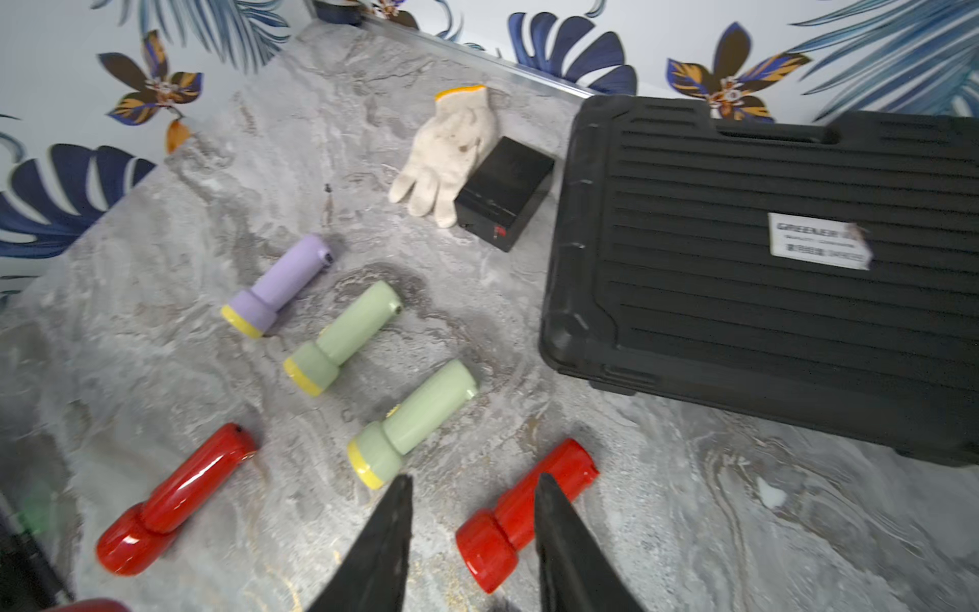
For the fingers to line up with the red flashlight at x=137, y=538, the hand should shift 11.2 inches to the left.
Ignoring sideways offset, the red flashlight at x=137, y=538 is ahead of the fingertips along the gripper's axis by 4.3 inches.
In the end effector's own frame, reaching the case label takes a move of 10.5 inches to the right, 0.2 inches up and 8.1 inches forward.
The ribbed black plastic case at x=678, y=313 sits 9.2 inches from the gripper's fingertips.
